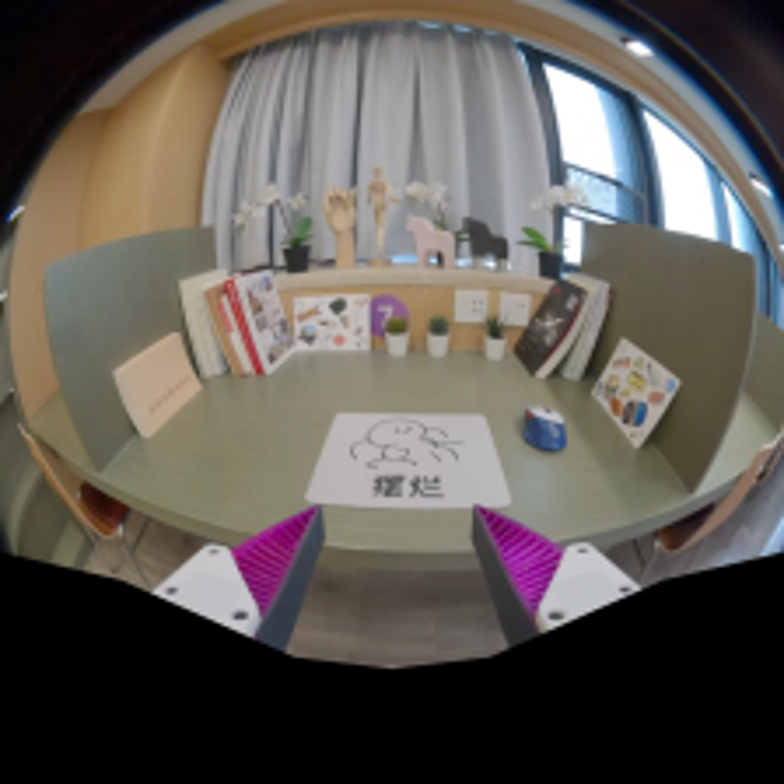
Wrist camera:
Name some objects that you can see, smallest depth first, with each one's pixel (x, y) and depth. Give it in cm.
- white sticker board: [379, 460]; 42.6 cm
- blue computer mouse: [544, 428]; 42.9 cm
- book: [635, 390]; 44.7 cm
- beige notebook: [152, 386]; 48.3 cm
- book: [596, 302]; 55.1 cm
- white orchid plant: [554, 197]; 59.2 cm
- book: [232, 295]; 60.3 cm
- book: [558, 320]; 62.9 cm
- book: [208, 355]; 67.3 cm
- wooden mannequin figure: [341, 204]; 70.6 cm
- book: [271, 334]; 71.0 cm
- small potted plant: [495, 341]; 72.4 cm
- small potted plant: [439, 327]; 74.5 cm
- black horse figurine: [481, 239]; 75.0 cm
- pink horse figurine: [428, 239]; 76.2 cm
- small potted plant: [397, 330]; 76.3 cm
- white orchid plant: [299, 232]; 77.1 cm
- purple round sign: [383, 306]; 77.4 cm
- wooden mannequin figure: [379, 194]; 78.5 cm
- white sticker board: [341, 320]; 79.0 cm

